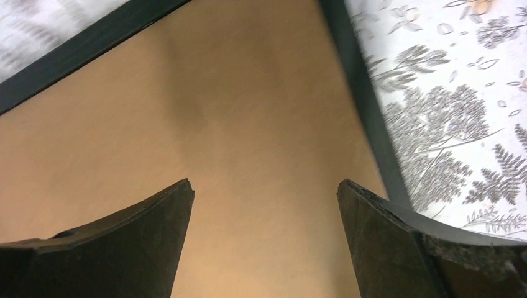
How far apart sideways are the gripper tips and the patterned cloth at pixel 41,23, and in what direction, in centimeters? 15.5 centimeters to the left
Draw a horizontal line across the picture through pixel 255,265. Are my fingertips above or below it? above
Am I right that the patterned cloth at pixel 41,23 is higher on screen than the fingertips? yes
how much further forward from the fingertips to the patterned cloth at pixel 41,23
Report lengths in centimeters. around 10.4 centimeters
